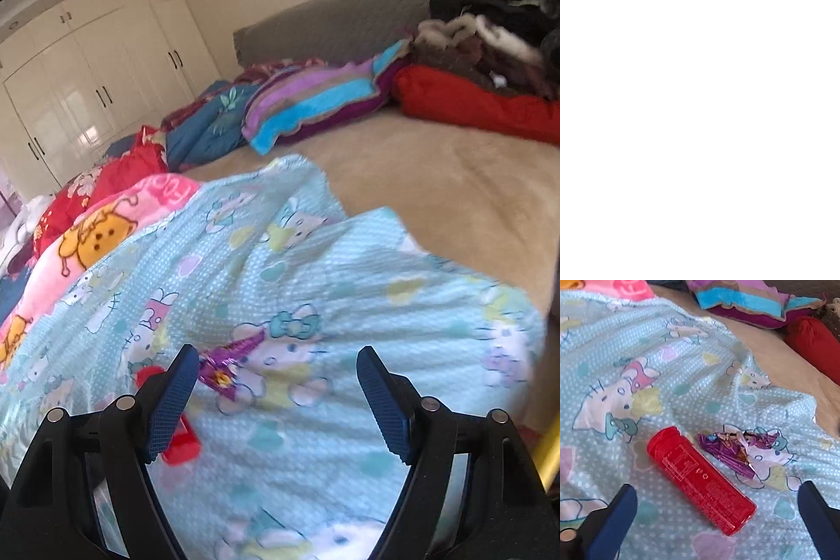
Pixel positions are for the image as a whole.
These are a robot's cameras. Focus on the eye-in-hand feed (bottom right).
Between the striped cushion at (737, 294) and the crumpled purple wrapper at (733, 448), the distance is fifty-five centimetres.
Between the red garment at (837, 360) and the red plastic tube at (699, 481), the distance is seventy-five centimetres.
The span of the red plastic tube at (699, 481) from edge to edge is three centimetres.
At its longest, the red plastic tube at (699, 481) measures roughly nine centimetres.
